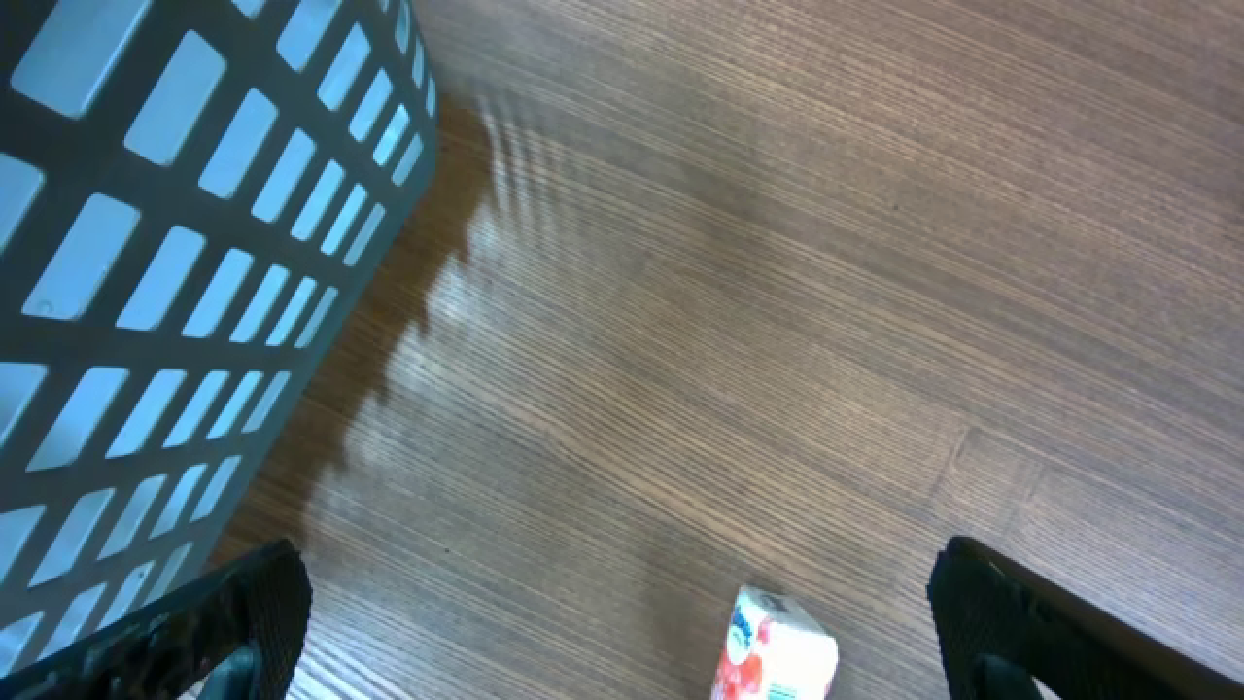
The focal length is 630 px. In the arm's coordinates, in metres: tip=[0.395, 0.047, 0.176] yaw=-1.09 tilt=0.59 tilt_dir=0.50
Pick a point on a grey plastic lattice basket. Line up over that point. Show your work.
Grey plastic lattice basket: at (218, 135)
Where the gripper would land: (627, 482)
Offset right in the image ≈ -0.091 m
Offset up in the image ≈ 0.087 m
Image right, in the arm's axes = (cos(yaw), sin(yaw)) = (cos(-1.09), sin(-1.09)) = (0.462, -0.887)
Image up, in the arm's axes = (-sin(yaw), cos(yaw)) = (0.887, 0.462)
Move = offset right × image right + offset up × image up = -0.091 × (0.462, -0.887) + 0.087 × (0.887, 0.462) = (0.035, 0.121) m
New position = tip + move = (0.395, 0.047) + (0.035, 0.121) = (0.430, 0.168) m
Distance to move = √(0.035² + 0.121²) = 0.126 m
Lined up before moving (within 0.02 m)? 0.126 ≥ 0.02, so no
